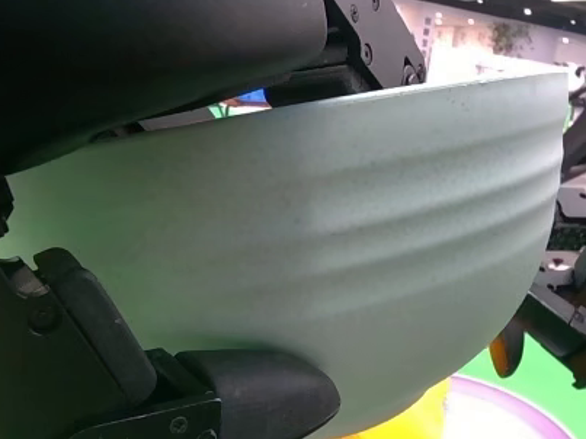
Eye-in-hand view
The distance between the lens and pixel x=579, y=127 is two hundred fifteen centimetres.
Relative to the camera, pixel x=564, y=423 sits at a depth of forty-six centimetres.
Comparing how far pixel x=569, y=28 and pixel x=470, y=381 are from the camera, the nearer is pixel x=470, y=381.
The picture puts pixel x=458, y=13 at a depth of five hundred seventy-five centimetres.
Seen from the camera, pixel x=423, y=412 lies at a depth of thirty-nine centimetres.
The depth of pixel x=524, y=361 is fifty-six centimetres.
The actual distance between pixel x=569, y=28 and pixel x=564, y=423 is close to six hundred forty-four centimetres.
